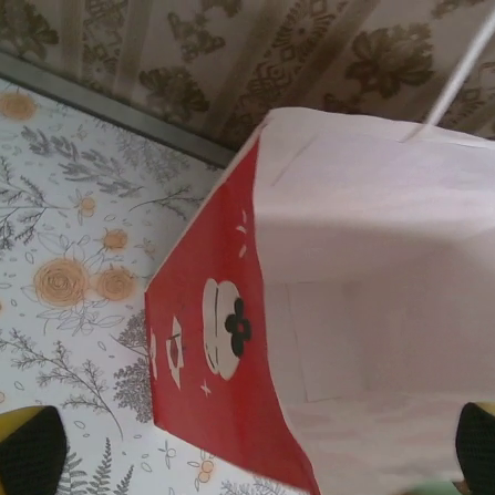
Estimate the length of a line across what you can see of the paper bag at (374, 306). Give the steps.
True size ≈ 12.5 cm
Edge pixels: (374, 119), (374, 494)
Size in pixels = 494 - 119 = 375 px
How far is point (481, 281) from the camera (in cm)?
29.7
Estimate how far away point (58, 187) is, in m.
0.362
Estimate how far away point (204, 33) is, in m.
0.339
